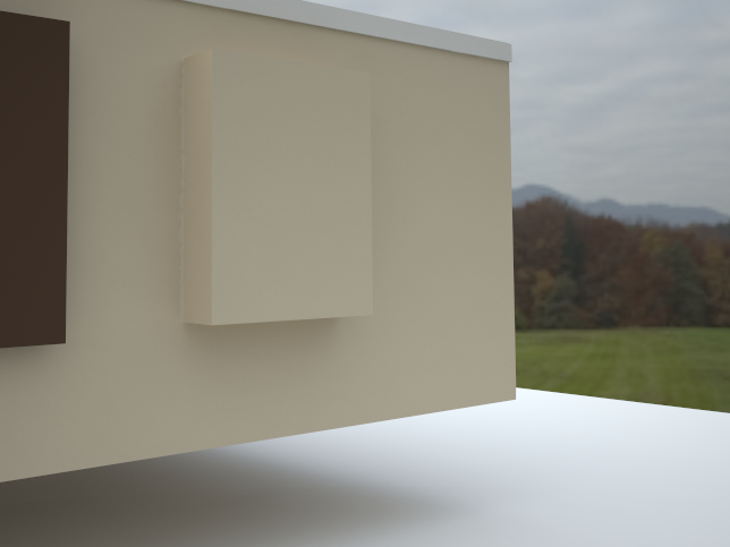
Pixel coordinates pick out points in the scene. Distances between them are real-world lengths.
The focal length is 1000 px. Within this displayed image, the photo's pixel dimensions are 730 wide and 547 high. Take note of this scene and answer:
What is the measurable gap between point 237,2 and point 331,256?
1457mm

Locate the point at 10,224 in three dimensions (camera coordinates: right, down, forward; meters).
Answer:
(-1.55, -0.21, 4.37)

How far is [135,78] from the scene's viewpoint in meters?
4.90

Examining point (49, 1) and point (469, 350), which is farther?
point (469, 350)

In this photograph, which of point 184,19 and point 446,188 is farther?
point 446,188

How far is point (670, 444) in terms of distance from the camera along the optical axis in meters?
9.05

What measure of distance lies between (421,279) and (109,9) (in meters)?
2.53

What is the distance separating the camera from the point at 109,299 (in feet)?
15.9

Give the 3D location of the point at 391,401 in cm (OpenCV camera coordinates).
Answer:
(16, 76, 608)

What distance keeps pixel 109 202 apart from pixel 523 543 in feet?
10.3

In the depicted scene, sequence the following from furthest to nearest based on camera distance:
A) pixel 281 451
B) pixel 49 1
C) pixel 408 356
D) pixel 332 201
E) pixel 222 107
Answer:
pixel 281 451 > pixel 408 356 > pixel 332 201 > pixel 222 107 > pixel 49 1

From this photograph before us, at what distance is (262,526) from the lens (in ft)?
21.3

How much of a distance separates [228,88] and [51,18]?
913mm

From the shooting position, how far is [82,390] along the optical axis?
4.76m

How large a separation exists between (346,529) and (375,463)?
1.95 meters

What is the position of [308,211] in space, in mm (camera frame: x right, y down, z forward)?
(-296, -330, 5290)

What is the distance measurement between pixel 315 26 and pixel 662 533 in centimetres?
368

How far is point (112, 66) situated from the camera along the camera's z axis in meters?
4.82

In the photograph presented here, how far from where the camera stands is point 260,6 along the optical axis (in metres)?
5.38

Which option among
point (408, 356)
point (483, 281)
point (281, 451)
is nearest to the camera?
point (408, 356)

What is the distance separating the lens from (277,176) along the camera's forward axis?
515 centimetres

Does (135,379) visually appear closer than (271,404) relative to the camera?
Yes

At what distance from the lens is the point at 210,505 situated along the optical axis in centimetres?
702
